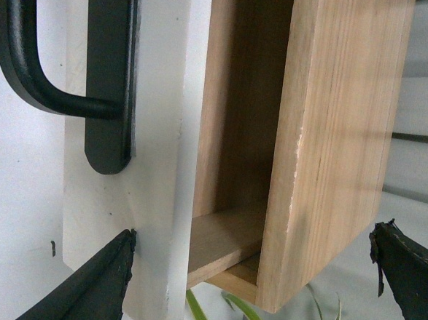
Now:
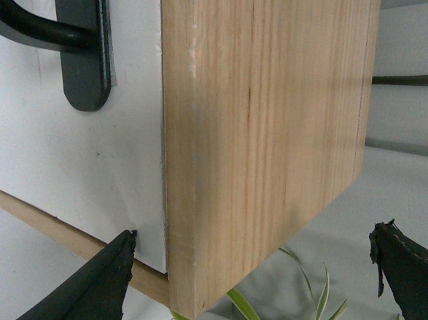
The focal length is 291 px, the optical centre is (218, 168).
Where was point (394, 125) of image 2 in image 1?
[408, 175]
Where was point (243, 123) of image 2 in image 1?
[314, 181]
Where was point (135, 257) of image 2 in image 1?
on the gripper
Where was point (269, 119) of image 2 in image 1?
[326, 178]
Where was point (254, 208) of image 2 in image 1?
[311, 240]
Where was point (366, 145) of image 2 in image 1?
[383, 190]
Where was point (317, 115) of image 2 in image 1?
[352, 171]
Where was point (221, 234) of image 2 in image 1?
[294, 256]
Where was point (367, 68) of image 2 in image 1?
[389, 124]
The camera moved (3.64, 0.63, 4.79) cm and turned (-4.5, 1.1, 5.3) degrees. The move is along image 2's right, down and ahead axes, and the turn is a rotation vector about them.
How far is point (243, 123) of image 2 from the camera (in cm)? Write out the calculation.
Match in image 1: (314, 181)
Lens distortion: small
Corrected for the turn = (314, 181) rotated by (4.5, -1.1, -5.3) degrees = (308, 150)
Parallax in x = 308 − 243 = 65 px
Pixels from centre = 308 − 218 = 90 px
Depth = (focal length × move right − pixels from centre × move ahead) / parallax = (291 × 3.64 − 90 × 4.79) / 65 = (1059.24 − 431.1) / 65 = 628.14 / 65 = 9.7 cm
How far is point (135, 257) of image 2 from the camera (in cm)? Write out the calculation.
Match in image 1: it moves with the camera, so can't triangulate
Depth by eye ≈ 10.2 cm
